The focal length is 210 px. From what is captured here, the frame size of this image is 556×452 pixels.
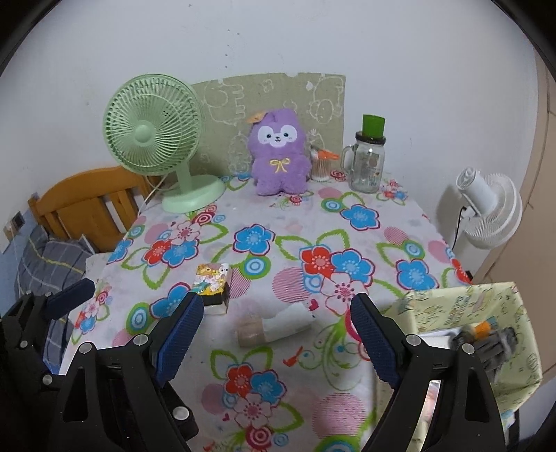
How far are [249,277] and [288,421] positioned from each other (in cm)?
20.9

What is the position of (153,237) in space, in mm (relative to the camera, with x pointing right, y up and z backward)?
(-261, 1, -401)

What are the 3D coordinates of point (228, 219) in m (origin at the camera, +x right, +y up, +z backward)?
(-0.099, 0.039, -0.430)

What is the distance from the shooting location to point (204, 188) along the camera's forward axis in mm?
499

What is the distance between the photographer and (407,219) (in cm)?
39.8

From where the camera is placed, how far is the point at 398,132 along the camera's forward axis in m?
0.501

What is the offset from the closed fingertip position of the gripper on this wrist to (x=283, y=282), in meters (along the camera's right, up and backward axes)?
(0.009, -0.027, -0.174)

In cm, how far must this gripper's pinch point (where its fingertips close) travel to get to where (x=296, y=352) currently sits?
13.7

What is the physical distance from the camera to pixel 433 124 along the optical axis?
1.514 feet

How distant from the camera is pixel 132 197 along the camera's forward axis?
622mm

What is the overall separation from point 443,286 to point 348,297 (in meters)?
0.173

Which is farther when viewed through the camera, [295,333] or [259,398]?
[295,333]

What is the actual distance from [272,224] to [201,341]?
24.9cm

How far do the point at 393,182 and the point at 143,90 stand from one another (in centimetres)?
63.1

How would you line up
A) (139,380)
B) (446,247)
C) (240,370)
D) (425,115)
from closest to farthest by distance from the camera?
(139,380) < (240,370) < (446,247) < (425,115)

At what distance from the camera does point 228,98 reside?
1.502 ft

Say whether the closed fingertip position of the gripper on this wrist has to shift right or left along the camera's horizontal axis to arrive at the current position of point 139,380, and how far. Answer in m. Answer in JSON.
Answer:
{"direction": "left", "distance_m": 0.046}

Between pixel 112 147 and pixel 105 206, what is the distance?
1.505ft

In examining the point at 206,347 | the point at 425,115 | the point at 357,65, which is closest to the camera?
the point at 206,347

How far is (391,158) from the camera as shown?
55.6 cm

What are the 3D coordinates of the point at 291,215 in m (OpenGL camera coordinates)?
(0.030, 0.046, -0.427)

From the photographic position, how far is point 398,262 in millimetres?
312

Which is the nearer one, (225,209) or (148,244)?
(148,244)

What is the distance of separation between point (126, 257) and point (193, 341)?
0.253m

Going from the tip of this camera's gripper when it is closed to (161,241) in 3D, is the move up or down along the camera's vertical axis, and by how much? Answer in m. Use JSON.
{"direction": "up", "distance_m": 0.031}

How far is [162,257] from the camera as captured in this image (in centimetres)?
35.7

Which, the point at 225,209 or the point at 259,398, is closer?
the point at 259,398
